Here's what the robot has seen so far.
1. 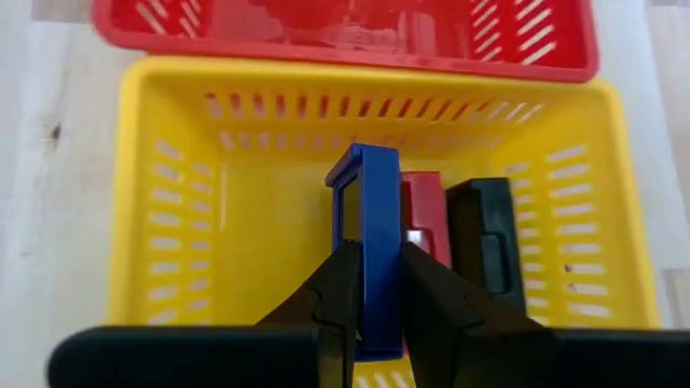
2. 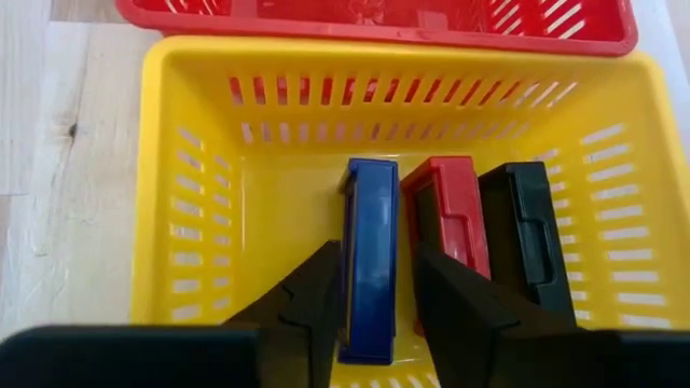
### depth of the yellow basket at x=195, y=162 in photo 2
105 millimeters.

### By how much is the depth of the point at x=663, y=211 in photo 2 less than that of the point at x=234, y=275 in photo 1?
34 millimeters.

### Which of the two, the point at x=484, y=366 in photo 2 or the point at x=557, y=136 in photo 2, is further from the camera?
The point at x=557, y=136 in photo 2.

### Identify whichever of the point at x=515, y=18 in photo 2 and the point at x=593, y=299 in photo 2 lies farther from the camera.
The point at x=515, y=18 in photo 2.

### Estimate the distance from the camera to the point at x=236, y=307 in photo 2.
129 millimeters.

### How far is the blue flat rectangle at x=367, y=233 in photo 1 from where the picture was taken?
100 millimeters.

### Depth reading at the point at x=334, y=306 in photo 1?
66 millimeters.

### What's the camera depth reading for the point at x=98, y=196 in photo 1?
140 millimeters.

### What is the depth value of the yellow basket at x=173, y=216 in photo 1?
108 millimeters.

